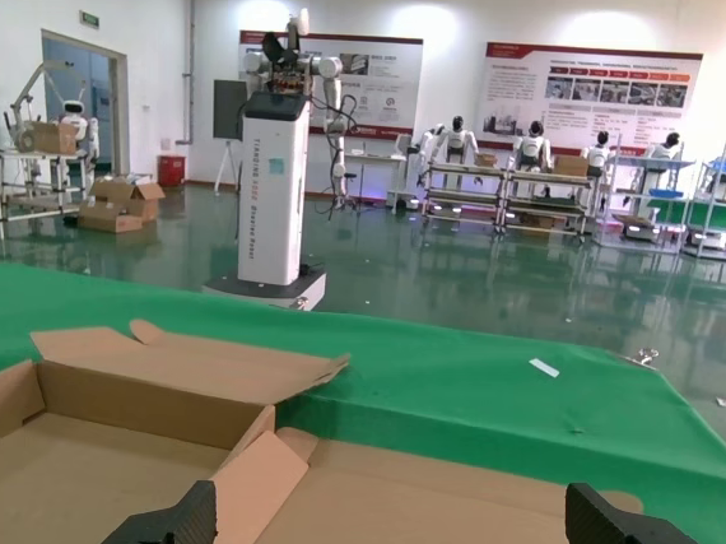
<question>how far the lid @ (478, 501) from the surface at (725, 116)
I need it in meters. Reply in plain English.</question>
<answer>Roughly 7.1m.</answer>
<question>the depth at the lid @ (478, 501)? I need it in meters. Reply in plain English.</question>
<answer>0.4m or so.</answer>
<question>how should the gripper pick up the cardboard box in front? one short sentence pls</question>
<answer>Pinch one of its upright side walls gently so the cardboard doesn't crush.</answer>
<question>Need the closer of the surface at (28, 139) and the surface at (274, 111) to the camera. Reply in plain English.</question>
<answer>I'd say the surface at (274, 111).</answer>
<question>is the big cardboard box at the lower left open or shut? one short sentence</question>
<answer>It's open, with its flaps folded outward.</answer>
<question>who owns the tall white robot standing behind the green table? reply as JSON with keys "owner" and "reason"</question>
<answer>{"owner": null, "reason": "can't tell who owns it from the photo"}</answer>
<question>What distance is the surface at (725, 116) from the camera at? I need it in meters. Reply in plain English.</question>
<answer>About 5.9m.</answer>
